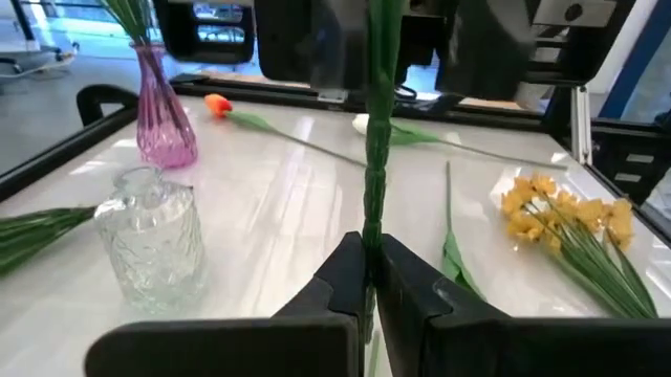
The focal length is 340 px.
Depth-wise, of point [409, 282] and point [436, 214], the nearer is point [409, 282].
Out of point [207, 159] and point [399, 135], closest to the camera is point [207, 159].
Between point [581, 202] and point [591, 356], the object deeper in the scene is point [581, 202].
